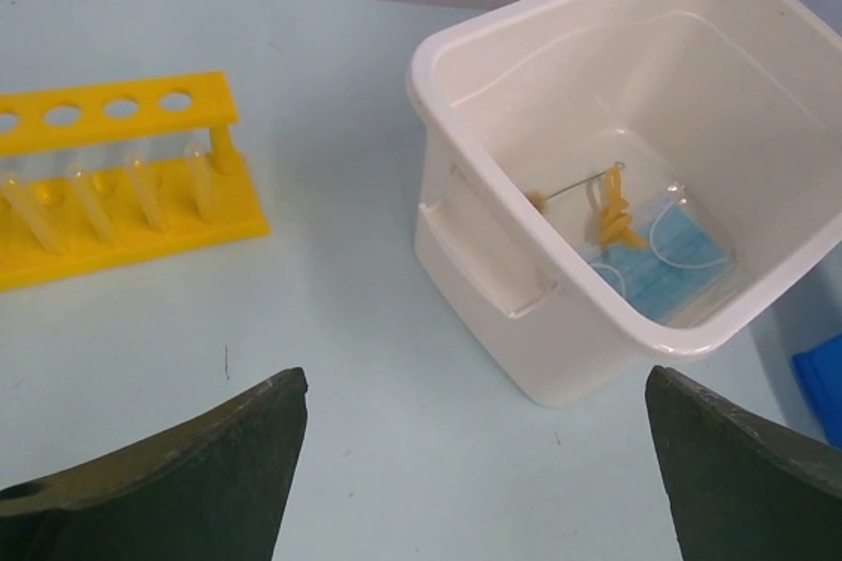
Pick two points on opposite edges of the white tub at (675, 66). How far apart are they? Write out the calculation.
Actual size ~ 35.3 cm
Edges: (449, 301), (797, 0)
Apparent size = sqrt((797 - 449)**2 + (301 - 0)**2) = 460 px
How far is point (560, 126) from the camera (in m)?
0.52
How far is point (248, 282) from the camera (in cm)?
42.8
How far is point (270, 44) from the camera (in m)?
0.54
